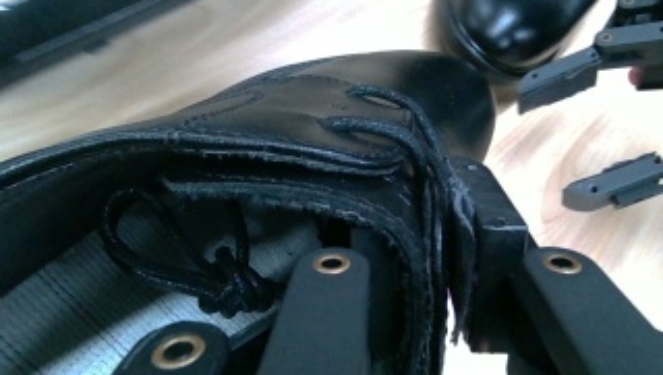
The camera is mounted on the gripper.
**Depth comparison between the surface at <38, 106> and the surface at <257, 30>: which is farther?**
the surface at <257, 30>

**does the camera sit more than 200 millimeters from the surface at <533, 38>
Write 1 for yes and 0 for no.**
1

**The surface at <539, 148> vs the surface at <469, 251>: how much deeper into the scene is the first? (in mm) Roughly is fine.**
about 215 millimeters

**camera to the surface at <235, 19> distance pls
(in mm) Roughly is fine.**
about 256 millimeters

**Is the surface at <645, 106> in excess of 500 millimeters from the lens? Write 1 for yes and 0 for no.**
0

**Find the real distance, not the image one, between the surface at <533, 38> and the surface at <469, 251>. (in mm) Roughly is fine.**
about 228 millimeters

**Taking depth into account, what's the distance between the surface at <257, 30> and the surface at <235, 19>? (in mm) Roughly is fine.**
about 13 millimeters

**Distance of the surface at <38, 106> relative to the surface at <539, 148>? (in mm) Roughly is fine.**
about 283 millimeters

